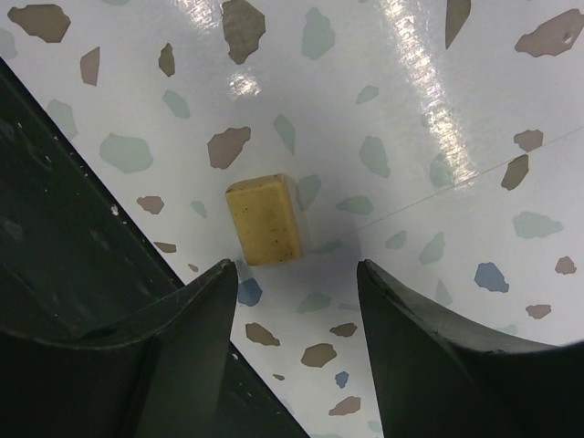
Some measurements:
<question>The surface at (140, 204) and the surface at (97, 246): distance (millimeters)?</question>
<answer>30 mm</answer>
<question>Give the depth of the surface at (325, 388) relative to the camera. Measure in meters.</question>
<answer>0.191 m</answer>
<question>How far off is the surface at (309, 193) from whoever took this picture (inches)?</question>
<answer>5.6 in</answer>
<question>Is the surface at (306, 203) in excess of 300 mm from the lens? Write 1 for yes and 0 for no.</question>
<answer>0</answer>
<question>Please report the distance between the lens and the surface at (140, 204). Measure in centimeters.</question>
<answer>15.0 cm</answer>
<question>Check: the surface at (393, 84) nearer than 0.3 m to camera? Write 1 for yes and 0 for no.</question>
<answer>1</answer>
